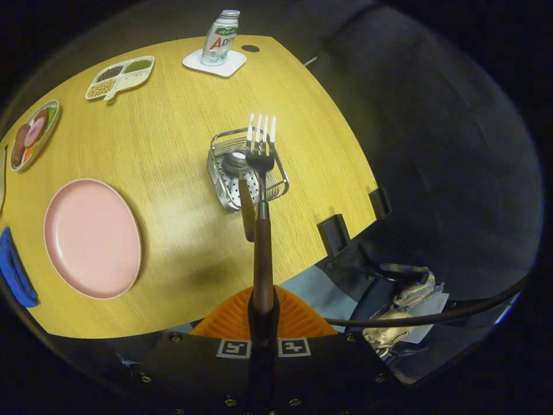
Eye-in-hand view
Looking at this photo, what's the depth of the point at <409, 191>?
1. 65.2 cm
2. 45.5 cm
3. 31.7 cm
1.
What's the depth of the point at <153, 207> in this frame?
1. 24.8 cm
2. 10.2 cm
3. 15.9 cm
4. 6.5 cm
1.
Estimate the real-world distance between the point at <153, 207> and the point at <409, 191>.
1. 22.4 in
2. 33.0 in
2.
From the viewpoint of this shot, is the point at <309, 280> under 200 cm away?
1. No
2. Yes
2.
